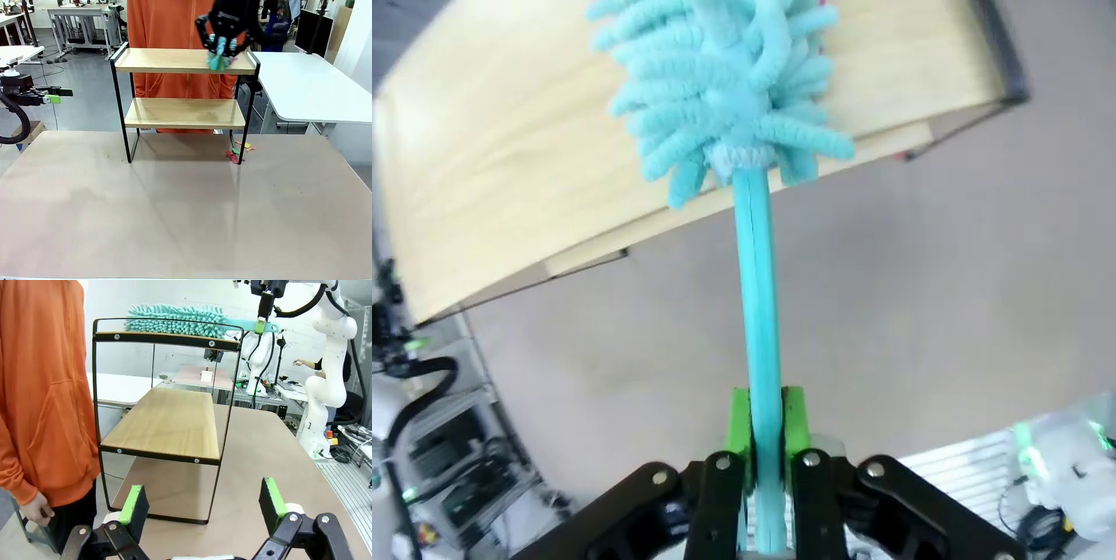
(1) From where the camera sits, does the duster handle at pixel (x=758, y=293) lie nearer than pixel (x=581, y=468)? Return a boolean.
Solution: True
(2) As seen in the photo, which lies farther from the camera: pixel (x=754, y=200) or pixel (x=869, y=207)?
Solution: Pixel (x=869, y=207)
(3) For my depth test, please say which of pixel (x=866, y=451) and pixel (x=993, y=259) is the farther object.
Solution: Pixel (x=866, y=451)
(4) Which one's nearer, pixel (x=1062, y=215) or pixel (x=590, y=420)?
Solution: Pixel (x=1062, y=215)
